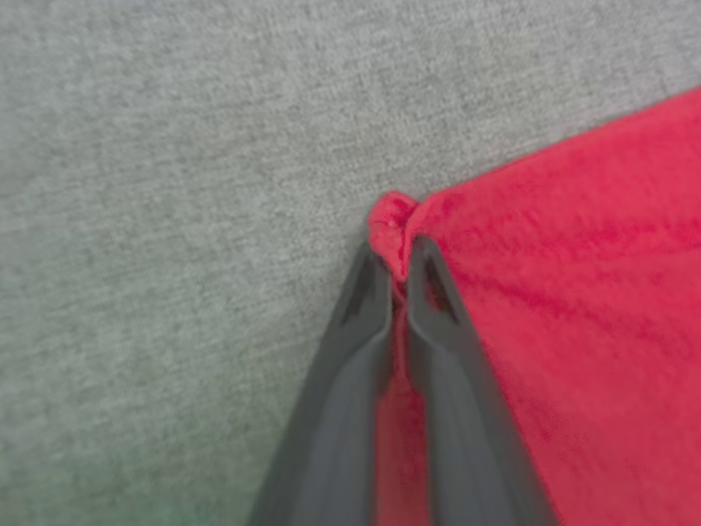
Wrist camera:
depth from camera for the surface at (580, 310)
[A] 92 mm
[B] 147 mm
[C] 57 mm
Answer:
A
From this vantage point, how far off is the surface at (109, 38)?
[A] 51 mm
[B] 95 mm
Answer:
B
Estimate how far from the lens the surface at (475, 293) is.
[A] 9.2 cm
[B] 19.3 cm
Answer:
A
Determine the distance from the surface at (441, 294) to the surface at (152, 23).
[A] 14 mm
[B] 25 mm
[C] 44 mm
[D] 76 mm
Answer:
D
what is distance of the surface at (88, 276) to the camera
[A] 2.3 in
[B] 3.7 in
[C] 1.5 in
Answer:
B
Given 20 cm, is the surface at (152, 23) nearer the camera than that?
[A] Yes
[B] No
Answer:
A
